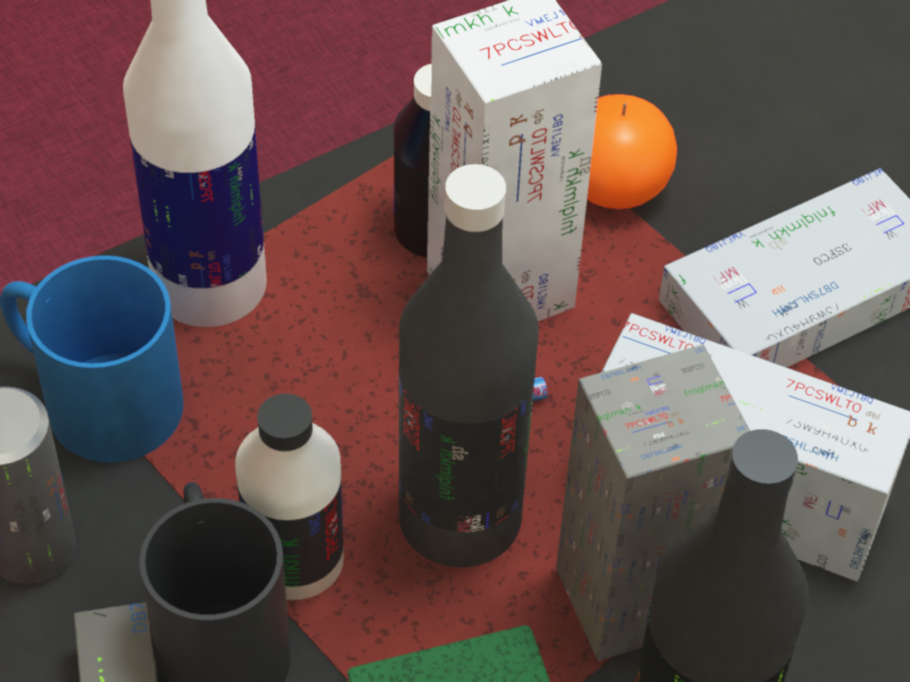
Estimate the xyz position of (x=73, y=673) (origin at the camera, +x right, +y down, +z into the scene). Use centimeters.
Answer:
(-22.1, 19.3, 119.9)

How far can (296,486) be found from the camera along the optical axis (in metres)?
1.145

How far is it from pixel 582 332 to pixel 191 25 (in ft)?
1.132

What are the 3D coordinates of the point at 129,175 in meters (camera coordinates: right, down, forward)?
(-0.380, -0.193, 2.416)

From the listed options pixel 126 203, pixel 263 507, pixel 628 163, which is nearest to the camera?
pixel 263 507

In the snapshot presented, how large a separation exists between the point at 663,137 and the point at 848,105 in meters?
0.186

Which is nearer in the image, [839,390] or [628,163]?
[839,390]

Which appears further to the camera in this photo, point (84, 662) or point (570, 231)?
point (570, 231)

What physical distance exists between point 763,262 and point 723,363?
14.9 cm

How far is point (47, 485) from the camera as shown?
3.838ft

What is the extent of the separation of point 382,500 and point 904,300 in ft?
1.230

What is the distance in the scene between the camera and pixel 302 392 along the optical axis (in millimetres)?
1324

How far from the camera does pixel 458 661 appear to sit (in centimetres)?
117.1

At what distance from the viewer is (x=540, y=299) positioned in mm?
1345

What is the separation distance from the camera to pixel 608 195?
1388 millimetres

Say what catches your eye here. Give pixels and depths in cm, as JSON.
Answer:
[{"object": "mug", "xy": [102, 330], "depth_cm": 131.3}]

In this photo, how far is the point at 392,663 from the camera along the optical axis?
1169 millimetres

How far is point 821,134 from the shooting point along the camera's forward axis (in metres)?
1.476
